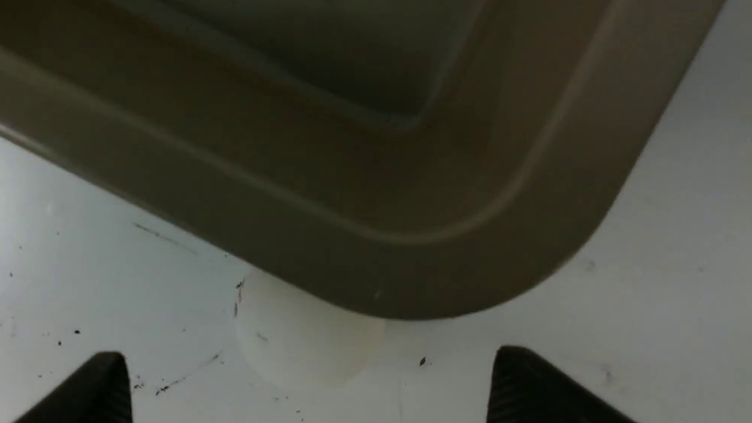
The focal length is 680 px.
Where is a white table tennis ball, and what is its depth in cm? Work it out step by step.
Position in the image: (309, 341)
Edges: (236, 315), (363, 366)
Apparent size = √((363 - 236)² + (366 - 315)²) = 137 px
True size ≈ 4.2 cm
Distance = focal length × true size / apparent size = 680 × 4.2 / 137 = 20.8 cm
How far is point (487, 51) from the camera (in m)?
0.182
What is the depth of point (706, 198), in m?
0.185
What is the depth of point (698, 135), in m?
0.185
